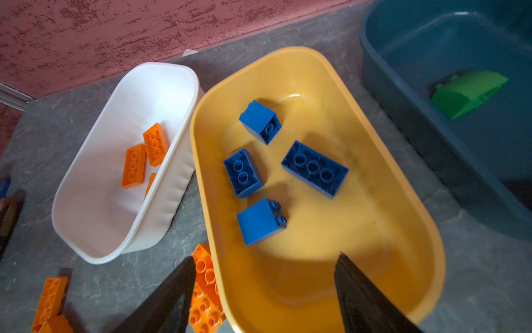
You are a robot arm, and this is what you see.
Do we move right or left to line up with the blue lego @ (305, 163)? right
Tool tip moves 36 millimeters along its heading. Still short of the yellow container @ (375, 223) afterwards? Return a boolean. True
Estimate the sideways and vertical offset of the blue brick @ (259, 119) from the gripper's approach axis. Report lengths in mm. 1 left, 28 up
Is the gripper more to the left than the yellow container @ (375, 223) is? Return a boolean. True
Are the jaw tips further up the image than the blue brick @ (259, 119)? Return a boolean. False
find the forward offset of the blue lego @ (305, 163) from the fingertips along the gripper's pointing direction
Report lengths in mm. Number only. 119
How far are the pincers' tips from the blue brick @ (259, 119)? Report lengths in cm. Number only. 16
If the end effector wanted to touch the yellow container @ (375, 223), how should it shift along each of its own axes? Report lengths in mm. 113 right, 46 down, 75 forward
